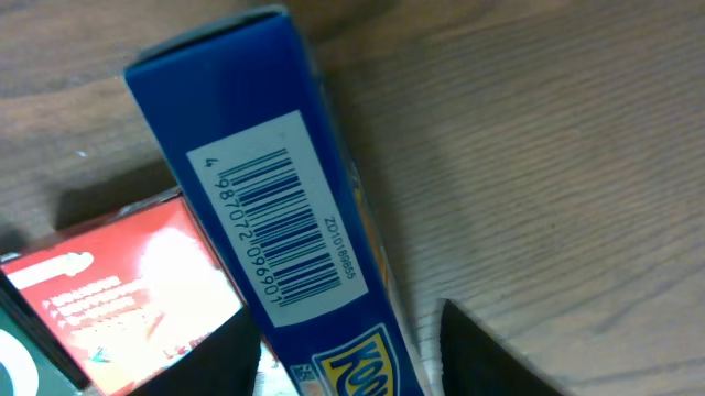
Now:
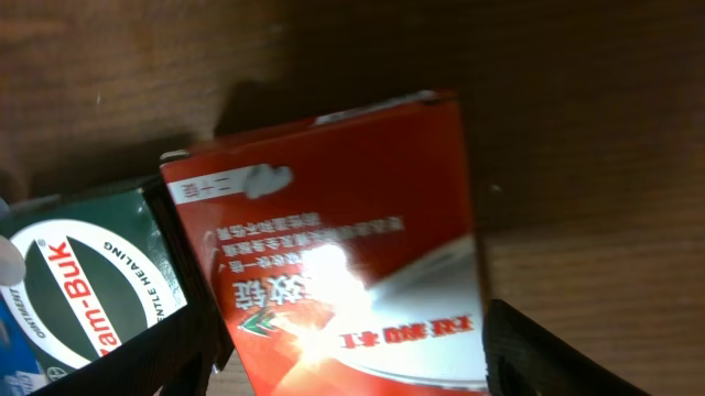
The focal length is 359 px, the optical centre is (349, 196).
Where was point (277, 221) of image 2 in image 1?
[91, 286]
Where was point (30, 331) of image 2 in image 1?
out of view
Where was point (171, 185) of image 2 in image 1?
[10, 277]
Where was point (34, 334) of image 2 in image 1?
out of view
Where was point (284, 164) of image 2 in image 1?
[85, 251]
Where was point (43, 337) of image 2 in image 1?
out of view
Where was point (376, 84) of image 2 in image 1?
[160, 179]
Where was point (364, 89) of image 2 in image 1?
[154, 184]
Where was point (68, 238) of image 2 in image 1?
out of view
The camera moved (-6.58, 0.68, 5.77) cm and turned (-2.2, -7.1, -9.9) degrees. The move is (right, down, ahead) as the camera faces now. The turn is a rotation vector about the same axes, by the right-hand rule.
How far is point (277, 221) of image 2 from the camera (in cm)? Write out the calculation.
In image 1: (91, 286)
Lens distortion: small
Without the rotation = (91, 286) rotated by (2.2, 7.1, 9.9) degrees = (145, 227)
Shift in x = 145 - 277 = -132 px
Pixels from centre = 145 - 349 = -204 px
Depth = (focal length * move right - pixels from centre * move ahead) / shift = (359 * (-6.58) - (-204) * 5.77) / (-132) = (-2362.22 - (-1177.08)) / (-132) = -1185.14 / (-132) = 9.0 cm
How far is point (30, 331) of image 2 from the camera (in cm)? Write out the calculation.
In image 1: out of view, so can't triangulate
Estimated depth ~ 11.1 cm
